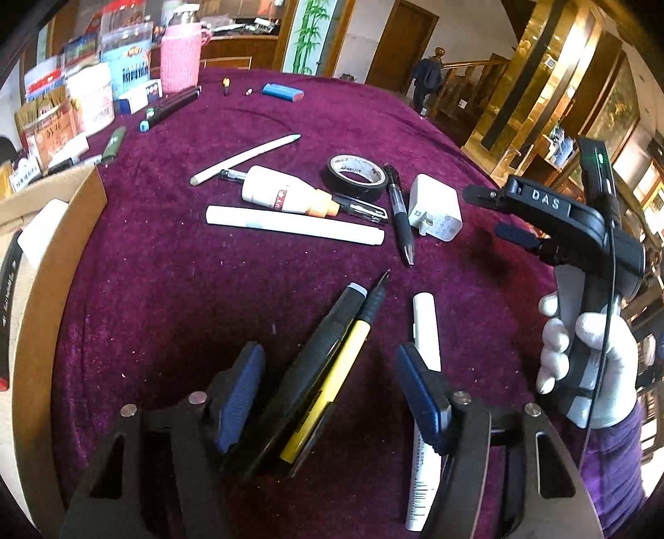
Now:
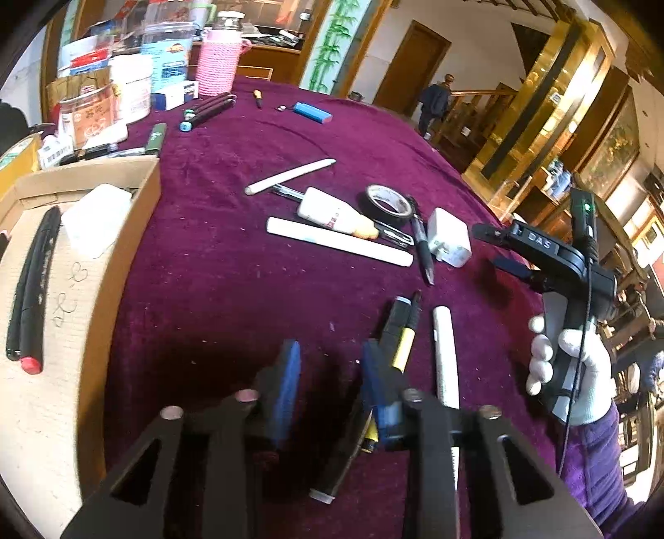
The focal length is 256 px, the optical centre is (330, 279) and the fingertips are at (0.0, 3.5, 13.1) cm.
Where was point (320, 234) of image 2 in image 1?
[267, 217]
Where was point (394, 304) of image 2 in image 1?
[342, 294]
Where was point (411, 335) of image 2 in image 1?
[364, 329]
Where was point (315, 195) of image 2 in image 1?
[258, 173]
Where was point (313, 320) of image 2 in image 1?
[254, 320]
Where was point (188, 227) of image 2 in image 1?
[129, 229]
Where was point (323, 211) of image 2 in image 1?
[268, 190]
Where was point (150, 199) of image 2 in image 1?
[91, 207]
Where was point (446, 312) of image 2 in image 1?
[428, 300]
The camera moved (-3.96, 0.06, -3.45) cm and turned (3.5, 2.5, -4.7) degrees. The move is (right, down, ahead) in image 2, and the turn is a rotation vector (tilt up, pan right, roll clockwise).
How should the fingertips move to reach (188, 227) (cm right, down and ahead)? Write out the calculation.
In image 1: (129, 229)
Lens distortion: too large to triangulate
Depth by eye ≈ 17.1 cm
Right of the camera ≈ -10.9 cm
Down from the camera ≈ -4.0 cm
From the fingertips = (right, down, depth) − fingertips = (-10.9, -4.0, 17.1) − (0.0, 3.5, 13.1) = (-10.9, -7.5, 4.0) cm
If I closed now, would that point be between the fingertips? no
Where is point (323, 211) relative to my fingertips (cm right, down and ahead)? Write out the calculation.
In image 1: (268, 190)
Lens distortion: small
With the camera's turn undone = (268, 190) rotated by (-3.5, -2.5, 4.7) degrees = (264, 201)
Shift in x = 264 − 323 = -59 px
Pixels from centre = 264 − 330 = -66 px
Depth = (focal length × move right − pixels from centre × move ahead) / shift = (256 × (-3.96) − (-66) × (-3.45)) / (-59) = (-1013.76 − 227.7) / (-59) = -1241.46 / (-59) = 21.0 cm
Right of the camera = (x − centre x) × depth / focal length = (323 − 330) × 21.0 / 256 = -0.6 cm
Down from the camera = (y − centre y) × depth / focal length = (211 − 279) × 21.0 / 256 = -5.6 cm
From the fingertips = (right, down, depth) − fingertips = (-0.6, -5.6, 21.0) − (0.0, 3.5, 13.1) = (-0.6, -9.1, 7.9) cm
If I closed now, would that point be between the fingertips? no
